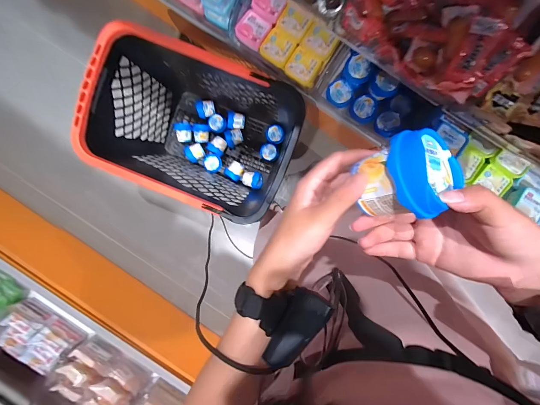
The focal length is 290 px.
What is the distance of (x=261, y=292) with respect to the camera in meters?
0.266

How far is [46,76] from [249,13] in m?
1.208

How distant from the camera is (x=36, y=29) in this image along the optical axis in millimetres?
1304

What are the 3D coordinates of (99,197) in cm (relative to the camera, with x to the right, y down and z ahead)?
(-88.5, -2.3, 149.6)

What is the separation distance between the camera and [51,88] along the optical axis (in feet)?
4.539

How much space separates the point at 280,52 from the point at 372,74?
0.763 ft

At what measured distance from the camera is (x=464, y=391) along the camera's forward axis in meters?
0.260

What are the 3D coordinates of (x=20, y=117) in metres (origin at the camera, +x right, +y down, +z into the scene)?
(-1.162, -0.397, 1.343)

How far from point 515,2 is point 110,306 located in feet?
4.714

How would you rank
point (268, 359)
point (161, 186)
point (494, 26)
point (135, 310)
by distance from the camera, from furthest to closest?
point (135, 310)
point (161, 186)
point (494, 26)
point (268, 359)

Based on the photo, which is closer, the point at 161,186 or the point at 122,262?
the point at 161,186

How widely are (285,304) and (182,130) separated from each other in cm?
103.8

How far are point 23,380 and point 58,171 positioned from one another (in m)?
0.892

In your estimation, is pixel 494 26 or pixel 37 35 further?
pixel 37 35

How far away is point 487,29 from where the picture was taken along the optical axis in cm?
40.4

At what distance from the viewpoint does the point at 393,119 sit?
0.730 meters

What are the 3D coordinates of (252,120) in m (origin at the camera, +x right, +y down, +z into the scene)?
(-0.071, -0.337, 1.186)

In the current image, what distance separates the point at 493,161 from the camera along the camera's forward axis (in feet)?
2.134

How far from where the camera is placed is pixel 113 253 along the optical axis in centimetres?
132.1

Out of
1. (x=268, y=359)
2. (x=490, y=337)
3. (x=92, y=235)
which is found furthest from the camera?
(x=92, y=235)

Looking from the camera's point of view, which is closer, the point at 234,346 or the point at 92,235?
the point at 234,346

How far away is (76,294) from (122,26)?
3.182 ft

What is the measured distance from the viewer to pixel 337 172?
272 mm
